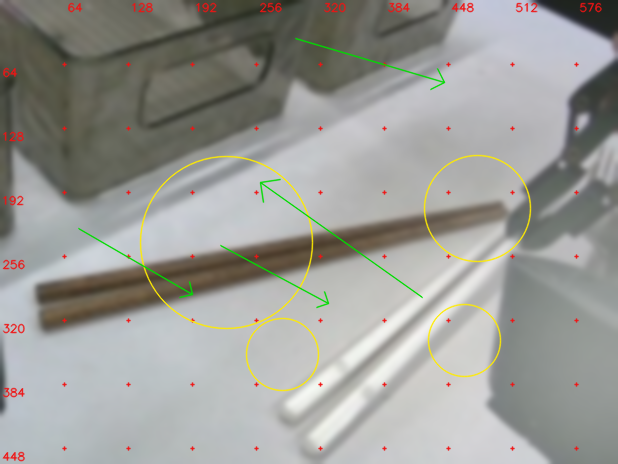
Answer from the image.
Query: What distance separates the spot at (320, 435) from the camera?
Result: 9.4 inches
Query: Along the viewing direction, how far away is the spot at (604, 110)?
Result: 11.4 inches
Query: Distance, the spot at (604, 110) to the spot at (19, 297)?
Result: 9.9 inches
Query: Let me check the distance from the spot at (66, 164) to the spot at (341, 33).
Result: 7.3 inches
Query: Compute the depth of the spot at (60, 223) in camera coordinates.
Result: 10.8 inches
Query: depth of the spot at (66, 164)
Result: 10.7 inches
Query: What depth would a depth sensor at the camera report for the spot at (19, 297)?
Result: 9.5 inches
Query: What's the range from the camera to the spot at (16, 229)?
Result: 10.4 inches
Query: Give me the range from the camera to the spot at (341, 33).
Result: 15.1 inches
